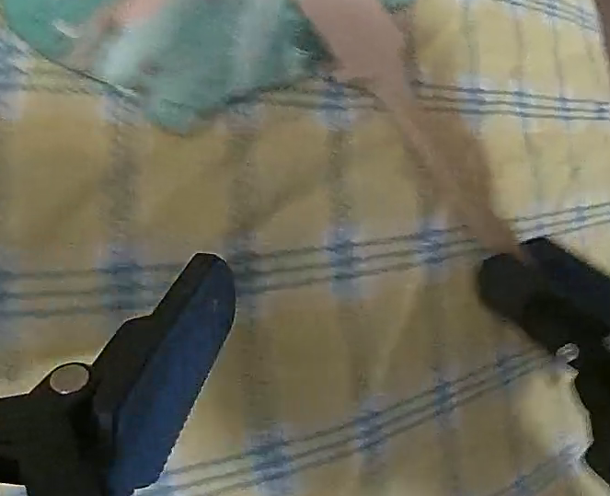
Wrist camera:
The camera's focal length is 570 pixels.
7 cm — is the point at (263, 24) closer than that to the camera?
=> No
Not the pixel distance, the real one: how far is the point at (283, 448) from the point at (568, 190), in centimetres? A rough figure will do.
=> Around 15 cm, point to point.
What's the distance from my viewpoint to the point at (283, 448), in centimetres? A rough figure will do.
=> The depth is 14 cm.
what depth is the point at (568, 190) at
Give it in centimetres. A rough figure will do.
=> I'd estimate 21 cm.
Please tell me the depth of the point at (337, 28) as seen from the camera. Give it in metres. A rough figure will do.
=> Around 0.15 m.
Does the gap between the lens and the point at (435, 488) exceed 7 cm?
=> Yes
